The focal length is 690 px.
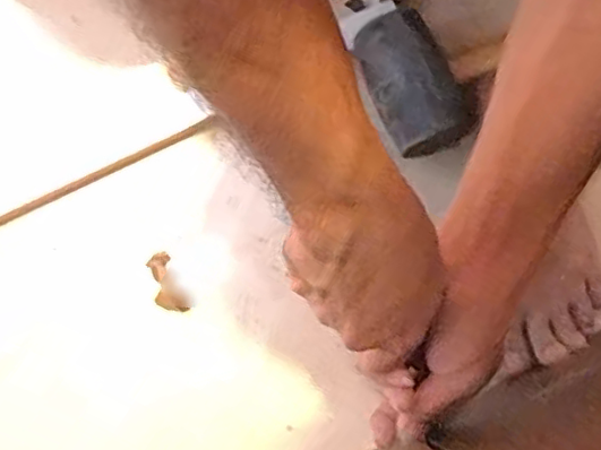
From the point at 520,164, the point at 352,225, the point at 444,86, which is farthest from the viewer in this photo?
the point at 444,86

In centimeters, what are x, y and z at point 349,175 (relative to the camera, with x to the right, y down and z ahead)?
(2.1, -2.1, 29.7)

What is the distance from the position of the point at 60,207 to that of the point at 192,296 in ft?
0.461

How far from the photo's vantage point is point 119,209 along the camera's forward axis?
59.6cm

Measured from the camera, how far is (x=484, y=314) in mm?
408

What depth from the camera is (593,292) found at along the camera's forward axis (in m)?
0.572

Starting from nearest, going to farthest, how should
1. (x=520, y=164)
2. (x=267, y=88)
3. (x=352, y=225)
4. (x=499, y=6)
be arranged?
(x=267, y=88), (x=352, y=225), (x=520, y=164), (x=499, y=6)

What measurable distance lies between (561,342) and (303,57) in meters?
0.377

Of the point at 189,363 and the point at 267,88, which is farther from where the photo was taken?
the point at 189,363

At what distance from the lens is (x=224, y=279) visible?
0.590 meters

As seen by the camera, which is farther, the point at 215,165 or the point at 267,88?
the point at 215,165

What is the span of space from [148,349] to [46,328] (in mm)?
90

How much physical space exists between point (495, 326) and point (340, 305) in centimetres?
10.2

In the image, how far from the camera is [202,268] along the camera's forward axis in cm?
59.2

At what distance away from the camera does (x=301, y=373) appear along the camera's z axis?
1.870 ft

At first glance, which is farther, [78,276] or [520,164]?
[78,276]

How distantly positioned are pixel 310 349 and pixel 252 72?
0.354m

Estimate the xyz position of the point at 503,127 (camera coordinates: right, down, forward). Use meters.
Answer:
(0.105, -0.051, 0.360)

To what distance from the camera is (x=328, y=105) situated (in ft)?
0.901

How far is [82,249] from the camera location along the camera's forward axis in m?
0.591

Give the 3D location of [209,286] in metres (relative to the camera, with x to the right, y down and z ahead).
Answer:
(-0.077, 0.053, 0.589)

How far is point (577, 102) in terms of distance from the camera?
331 millimetres

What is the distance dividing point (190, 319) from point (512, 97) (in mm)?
339
